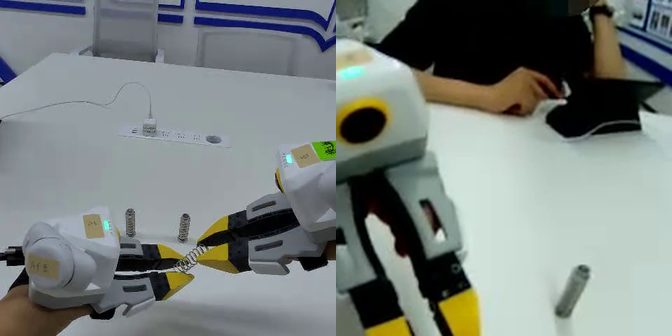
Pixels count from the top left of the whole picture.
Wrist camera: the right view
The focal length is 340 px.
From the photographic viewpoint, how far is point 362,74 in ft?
0.45

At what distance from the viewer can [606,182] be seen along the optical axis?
1.596 feet

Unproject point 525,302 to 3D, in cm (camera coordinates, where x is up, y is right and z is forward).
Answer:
(-11.8, 2.1, 28.5)

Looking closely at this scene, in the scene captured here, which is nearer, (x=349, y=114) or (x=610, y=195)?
(x=349, y=114)

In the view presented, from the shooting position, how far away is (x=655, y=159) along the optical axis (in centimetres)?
58.9

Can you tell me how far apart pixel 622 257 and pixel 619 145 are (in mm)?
301

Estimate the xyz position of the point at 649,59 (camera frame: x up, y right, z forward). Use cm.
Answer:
(116.2, 156.8, 327.4)

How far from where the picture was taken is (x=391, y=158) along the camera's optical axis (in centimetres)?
17.9

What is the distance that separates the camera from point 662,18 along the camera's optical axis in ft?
9.70

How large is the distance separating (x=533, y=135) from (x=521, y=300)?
34.6 cm

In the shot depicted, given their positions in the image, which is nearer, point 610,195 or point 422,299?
point 422,299

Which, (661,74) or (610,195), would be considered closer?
(610,195)

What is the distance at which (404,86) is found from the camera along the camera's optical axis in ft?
0.48

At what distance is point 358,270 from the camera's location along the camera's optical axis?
151mm

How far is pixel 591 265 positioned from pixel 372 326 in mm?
252

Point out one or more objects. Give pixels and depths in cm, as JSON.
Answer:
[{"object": "seated person", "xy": [533, 10], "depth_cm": 65.9}]

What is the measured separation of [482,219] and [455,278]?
0.21 metres

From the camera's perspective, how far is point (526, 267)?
1.060 feet
